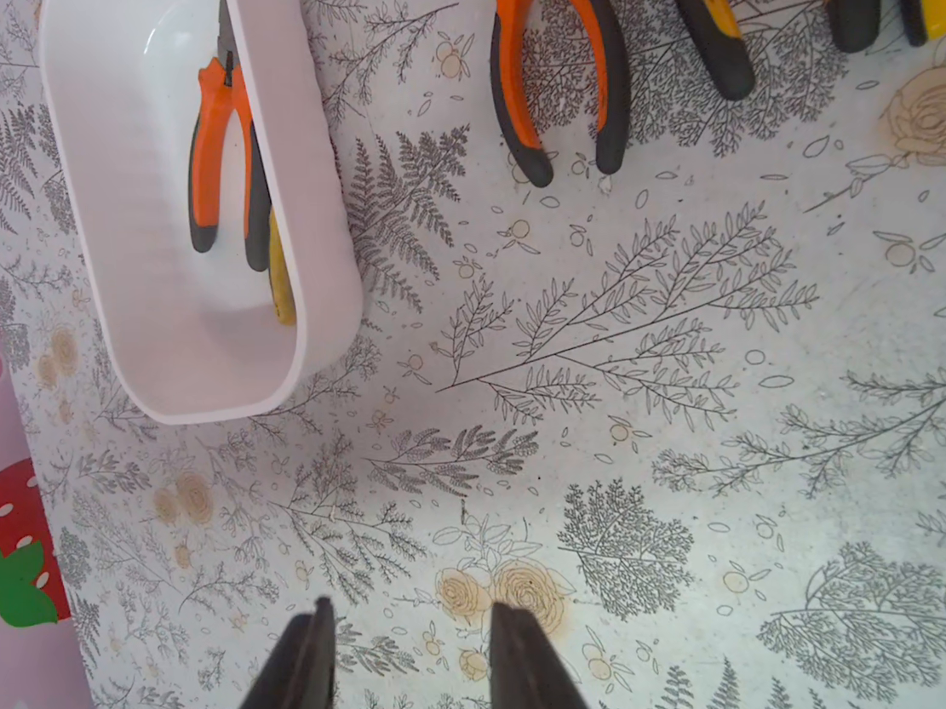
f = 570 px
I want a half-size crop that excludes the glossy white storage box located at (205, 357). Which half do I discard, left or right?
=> left
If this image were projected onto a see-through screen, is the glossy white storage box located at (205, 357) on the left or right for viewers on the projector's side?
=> left
